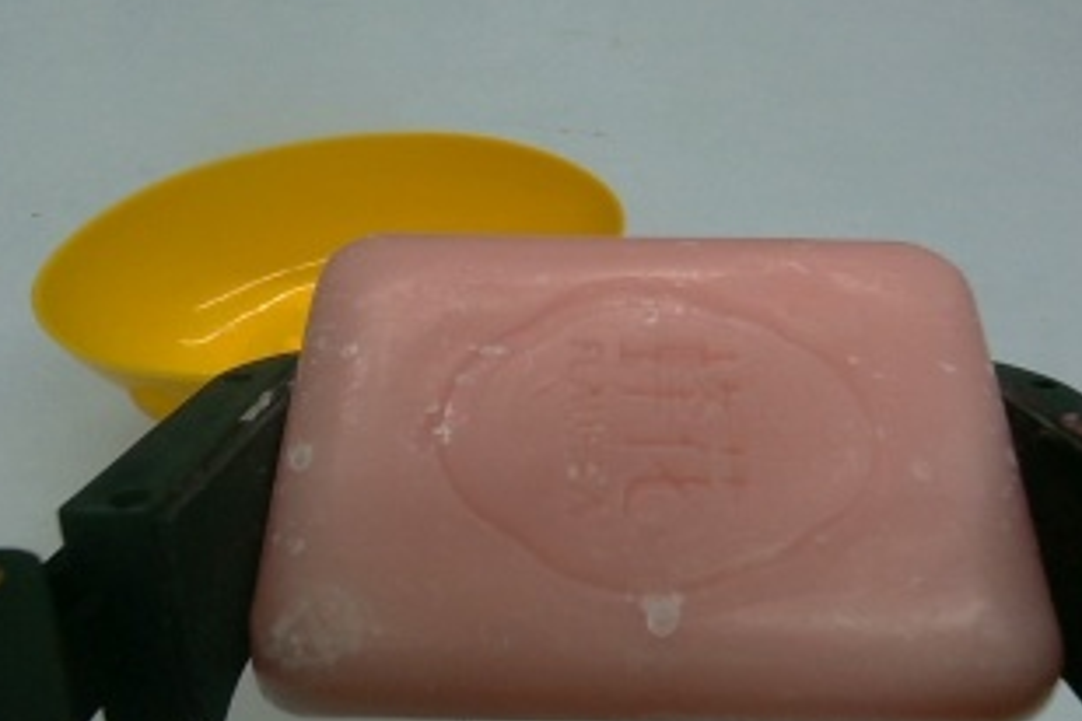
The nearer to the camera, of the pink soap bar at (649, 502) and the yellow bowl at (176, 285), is the pink soap bar.
